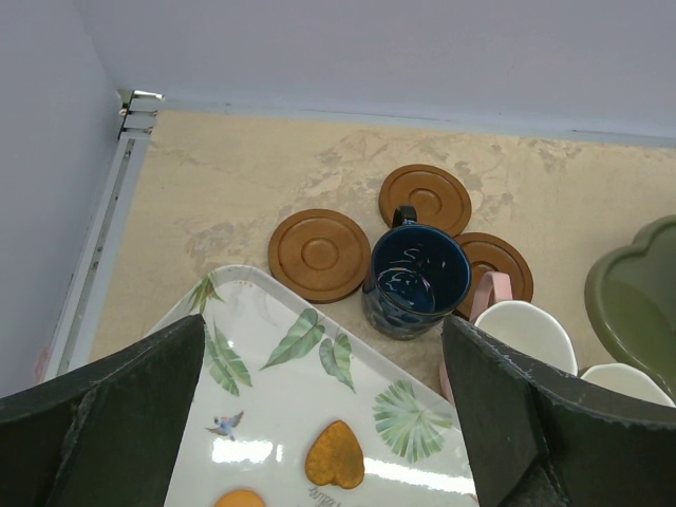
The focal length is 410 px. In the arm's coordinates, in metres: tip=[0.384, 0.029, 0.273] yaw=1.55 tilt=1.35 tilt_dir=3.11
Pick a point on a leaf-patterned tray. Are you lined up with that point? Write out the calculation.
Leaf-patterned tray: at (285, 372)
Where the gripper would land if lowered straight down: (309, 420)
Offset right in the picture ≈ -0.023 m
Offset up in the picture ≈ 0.042 m
Picture right, in the arm's axes = (cos(yaw), sin(yaw)) = (cos(1.55), sin(1.55)) = (0.021, 1.000)
Picture up, in the arm's axes = (-sin(yaw), cos(yaw)) = (-1.000, 0.021)
Move = offset right * picture right + offset up * picture up = -0.023 * (0.021, 1.000) + 0.042 * (-1.000, 0.021) = (-0.042, -0.022) m
Goal = tip + move = (0.384, 0.029) + (-0.042, -0.022) = (0.342, 0.007) m
Length of the move = sqrt((-0.042)^2 + (-0.022)^2) = 0.047 m
Lined up (within 0.02 m)? 0.047 >= 0.02, so no
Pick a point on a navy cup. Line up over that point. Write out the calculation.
Navy cup: at (418, 279)
Where the gripper would land if lowered straight down: (309, 420)
Offset right in the picture ≈ 0.104 m
Offset up in the picture ≈ 0.132 m
Picture right, in the arm's axes = (cos(yaw), sin(yaw)) = (cos(1.55), sin(1.55)) = (0.021, 1.000)
Picture up, in the arm's axes = (-sin(yaw), cos(yaw)) = (-1.000, 0.021)
Move = offset right * picture right + offset up * picture up = 0.104 * (0.021, 1.000) + 0.132 * (-1.000, 0.021) = (-0.130, 0.107) m
Goal = tip + move = (0.384, 0.029) + (-0.130, 0.107) = (0.254, 0.136) m
Length of the move = sqrt((-0.130)^2 + 0.107^2) = 0.168 m
Lined up before moving (within 0.02 m)? 0.168 >= 0.02, so no
